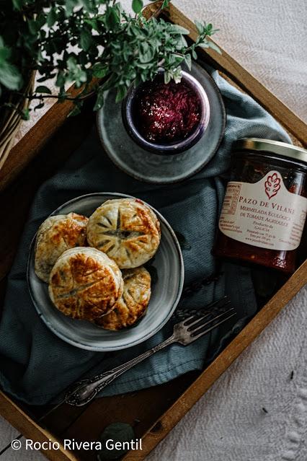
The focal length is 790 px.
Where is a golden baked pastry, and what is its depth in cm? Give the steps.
Location: (85, 283)
Edges: (50, 278), (122, 288)
Span in the image = sqrt((122 - 50)**2 + (288 - 278)**2) = 73 px
Physical span ~ 6.6 cm
Depth = focal length * physical span / span in the image = 790 * 6.6 / 73 = 71.4 cm
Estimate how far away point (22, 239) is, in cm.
77.1
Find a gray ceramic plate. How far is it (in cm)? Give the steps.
Location: (157, 301)
Edges: (45, 322), (181, 257)
Span in the image = sqrt((181 - 45)**2 + (322 - 257)**2) = 151 px
Physical span ~ 14.5 cm
Depth = focal length * physical span / span in the image = 790 * 14.5 / 151 = 75.9 cm
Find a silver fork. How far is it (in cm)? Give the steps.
Location: (178, 335)
Edges: (64, 400), (233, 308)
Span in the image = sqrt((233 - 64)**2 + (400 - 308)**2) = 192 px
Physical span ~ 18.8 cm
Depth = focal length * physical span / span in the image = 790 * 18.8 / 192 = 77.4 cm
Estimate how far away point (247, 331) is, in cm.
74.6
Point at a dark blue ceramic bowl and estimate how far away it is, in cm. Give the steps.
Location: (169, 146)
Edges: (126, 129), (209, 111)
Span in the image = sqrt((209 - 126)**2 + (129 - 111)**2) = 85 px
Physical span ~ 7.7 cm
Depth = focal length * physical span / span in the image = 790 * 7.7 / 85 = 71.6 cm
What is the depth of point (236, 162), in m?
0.753
